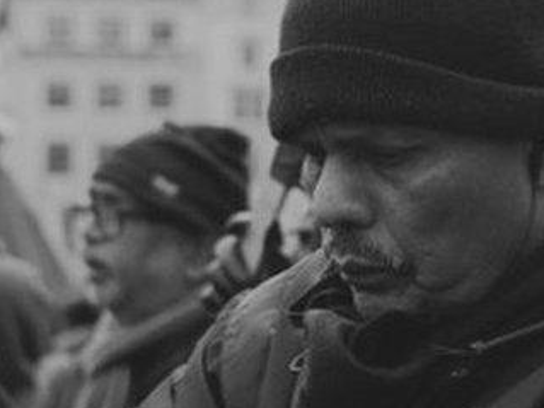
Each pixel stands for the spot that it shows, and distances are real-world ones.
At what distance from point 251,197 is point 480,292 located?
14.2 ft

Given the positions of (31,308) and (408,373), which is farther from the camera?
(31,308)

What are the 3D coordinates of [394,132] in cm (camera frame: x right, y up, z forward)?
(12, 7, 262)

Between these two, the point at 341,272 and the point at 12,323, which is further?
the point at 12,323

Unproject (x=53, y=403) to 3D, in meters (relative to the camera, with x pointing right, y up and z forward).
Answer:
(-0.59, -0.54, 7.56)

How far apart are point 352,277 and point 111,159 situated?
12.6 feet

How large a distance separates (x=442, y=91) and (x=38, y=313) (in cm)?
578

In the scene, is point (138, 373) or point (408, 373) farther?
point (138, 373)

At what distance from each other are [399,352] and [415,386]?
0.07m

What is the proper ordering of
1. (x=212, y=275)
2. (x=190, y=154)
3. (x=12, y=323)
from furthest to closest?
(x=12, y=323) → (x=190, y=154) → (x=212, y=275)

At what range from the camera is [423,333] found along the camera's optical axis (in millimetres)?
2679

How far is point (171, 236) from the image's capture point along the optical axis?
21.3 feet

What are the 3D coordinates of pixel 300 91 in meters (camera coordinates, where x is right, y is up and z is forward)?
(0.03, 0.11, 2.67)

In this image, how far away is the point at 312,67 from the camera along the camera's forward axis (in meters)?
2.65

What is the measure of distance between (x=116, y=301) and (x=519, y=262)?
3818mm

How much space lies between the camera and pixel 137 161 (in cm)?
641

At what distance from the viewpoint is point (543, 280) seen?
8.61 feet

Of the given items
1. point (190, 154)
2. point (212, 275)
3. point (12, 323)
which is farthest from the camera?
point (12, 323)

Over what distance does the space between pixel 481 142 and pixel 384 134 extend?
0.09m

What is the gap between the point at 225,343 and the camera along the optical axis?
2907mm

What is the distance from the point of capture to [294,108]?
2675mm

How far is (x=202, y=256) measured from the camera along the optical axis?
655 centimetres

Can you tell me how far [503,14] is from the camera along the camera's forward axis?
261 cm
